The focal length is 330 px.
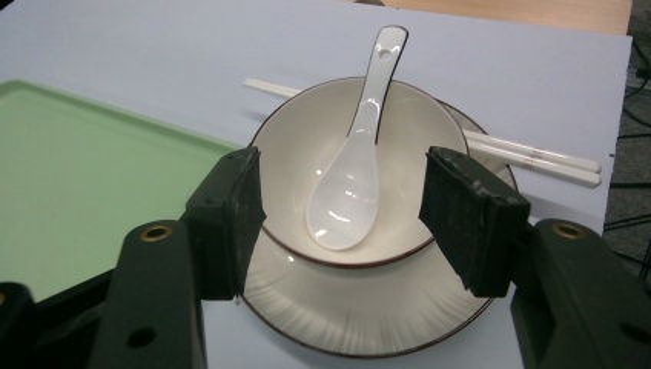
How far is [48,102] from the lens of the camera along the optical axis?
0.368 m

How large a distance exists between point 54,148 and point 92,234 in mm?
128

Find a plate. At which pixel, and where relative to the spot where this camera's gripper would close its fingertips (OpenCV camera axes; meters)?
[361,315], offset (0.012, 0.067, 0.073)

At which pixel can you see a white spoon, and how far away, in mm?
[349, 185], 202 mm

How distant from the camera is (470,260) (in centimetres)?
8.4

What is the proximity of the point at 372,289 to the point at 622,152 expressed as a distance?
111.7 cm

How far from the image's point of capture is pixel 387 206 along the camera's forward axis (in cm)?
20.5

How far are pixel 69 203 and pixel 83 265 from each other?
0.068 meters

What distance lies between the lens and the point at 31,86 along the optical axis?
37.8 centimetres

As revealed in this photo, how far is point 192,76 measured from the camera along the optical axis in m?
0.346

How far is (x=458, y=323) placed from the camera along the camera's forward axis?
0.163 m

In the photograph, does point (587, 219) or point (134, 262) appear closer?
point (134, 262)

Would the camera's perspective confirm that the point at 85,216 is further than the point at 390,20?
No

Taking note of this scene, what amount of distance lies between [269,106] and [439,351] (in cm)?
23.2

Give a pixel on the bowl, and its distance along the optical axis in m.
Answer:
[297, 172], 0.209 m

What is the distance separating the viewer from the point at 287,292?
201 millimetres

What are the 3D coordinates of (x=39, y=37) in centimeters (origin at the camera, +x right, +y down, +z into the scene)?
(-39.5, -20.2, 45.9)

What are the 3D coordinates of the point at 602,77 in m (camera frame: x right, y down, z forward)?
(0.213, -0.082, 0.254)

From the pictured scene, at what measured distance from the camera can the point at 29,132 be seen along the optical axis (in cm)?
34.6

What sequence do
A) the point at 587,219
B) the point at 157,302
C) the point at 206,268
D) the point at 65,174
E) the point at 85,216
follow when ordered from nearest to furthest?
the point at 157,302
the point at 206,268
the point at 587,219
the point at 85,216
the point at 65,174
